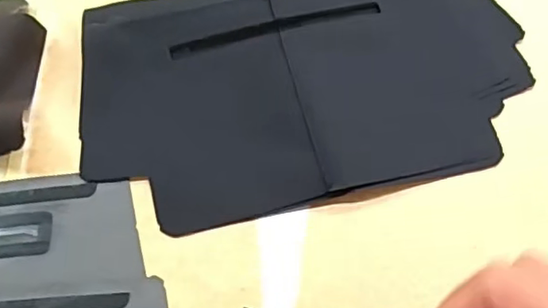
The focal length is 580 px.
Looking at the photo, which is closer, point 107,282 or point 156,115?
point 107,282

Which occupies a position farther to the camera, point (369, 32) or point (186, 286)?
point (369, 32)

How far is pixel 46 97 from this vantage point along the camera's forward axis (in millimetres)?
416

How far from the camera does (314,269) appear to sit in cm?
35.1

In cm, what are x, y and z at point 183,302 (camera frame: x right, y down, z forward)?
(-5.3, 8.7, 34.3)

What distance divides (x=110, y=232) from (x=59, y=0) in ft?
0.676

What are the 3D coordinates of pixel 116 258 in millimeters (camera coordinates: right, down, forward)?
(-96, 63, 355)

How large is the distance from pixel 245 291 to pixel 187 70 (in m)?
0.165

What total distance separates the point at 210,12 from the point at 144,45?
2.14 inches

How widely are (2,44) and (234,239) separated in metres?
0.212

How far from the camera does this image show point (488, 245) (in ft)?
1.160

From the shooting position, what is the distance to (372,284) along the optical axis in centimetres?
34.5

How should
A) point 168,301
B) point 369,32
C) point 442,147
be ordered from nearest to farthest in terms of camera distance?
point 168,301
point 442,147
point 369,32

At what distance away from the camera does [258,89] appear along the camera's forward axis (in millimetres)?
407

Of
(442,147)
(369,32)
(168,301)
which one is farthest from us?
(369,32)

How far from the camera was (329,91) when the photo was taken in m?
0.403

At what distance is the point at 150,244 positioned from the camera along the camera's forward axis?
0.360 meters

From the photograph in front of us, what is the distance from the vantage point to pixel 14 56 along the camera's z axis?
411 mm

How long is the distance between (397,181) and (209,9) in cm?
18.5

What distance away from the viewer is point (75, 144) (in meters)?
0.396

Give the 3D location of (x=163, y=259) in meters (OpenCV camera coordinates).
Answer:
(-0.067, 0.065, 0.355)

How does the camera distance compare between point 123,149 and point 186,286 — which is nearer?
point 186,286

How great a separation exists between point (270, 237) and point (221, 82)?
12.1cm
